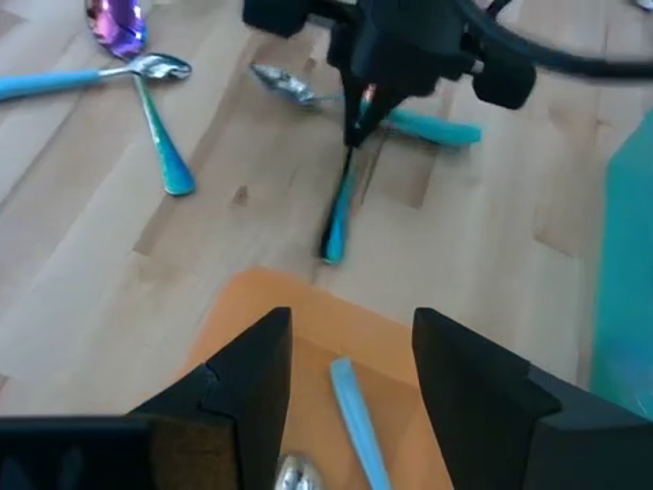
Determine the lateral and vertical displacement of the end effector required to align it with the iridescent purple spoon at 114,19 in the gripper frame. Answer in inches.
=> Left 7 in; up 4 in.
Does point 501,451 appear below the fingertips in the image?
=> Yes.
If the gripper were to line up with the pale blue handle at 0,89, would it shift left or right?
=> Left.
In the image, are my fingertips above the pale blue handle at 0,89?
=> No.
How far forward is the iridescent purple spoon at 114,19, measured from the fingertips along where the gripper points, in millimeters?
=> 293 mm.
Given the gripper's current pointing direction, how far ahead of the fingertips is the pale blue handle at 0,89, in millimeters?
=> 241 mm.
